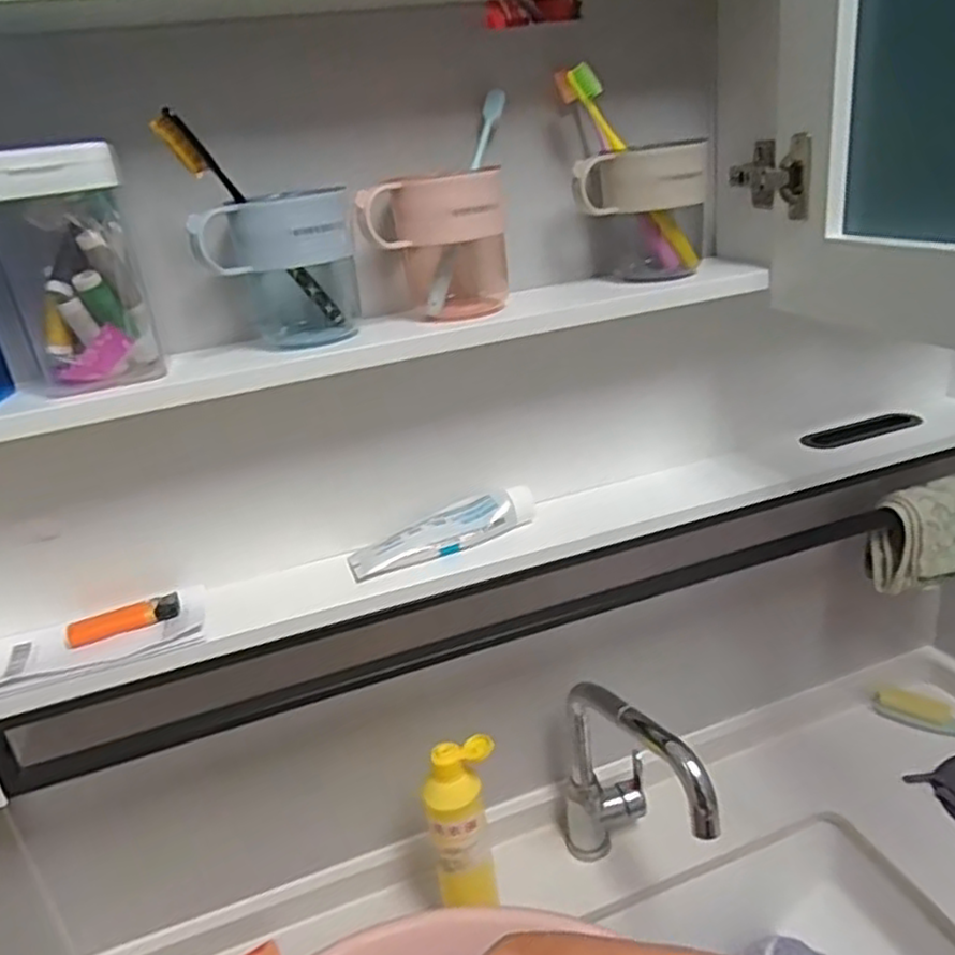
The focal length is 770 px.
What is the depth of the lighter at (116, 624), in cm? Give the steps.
Edges: (65, 638), (180, 602)
Physical size parallel to the image plane ≈ 9.4 cm
Size in pixels = √((180 − 65)² + (638 − 602)²) = 121 px
Distance = focal length × physical size ÷ size in pixels = 770 × 9.4 ÷ 121 = 59.8 cm
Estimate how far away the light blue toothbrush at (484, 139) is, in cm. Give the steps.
Edges: (499, 89), (433, 319)
Physical size parallel to the image plane ≈ 18.3 cm
Size in pixels = √((499 − 433)² + (319 − 89)²) = 239 px
Distance = focal length × physical size ÷ size in pixels = 770 × 18.3 ÷ 239 = 59.0 cm
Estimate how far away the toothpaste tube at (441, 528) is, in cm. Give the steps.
Edges: (351, 571), (533, 497)
Physical size parallel to the image plane ≈ 16.7 cm
Size in pixels = √((533 − 351)² + (571 − 497)²) = 196 px
Distance = focal length × physical size ÷ size in pixels = 770 × 16.7 ÷ 196 = 65.6 cm
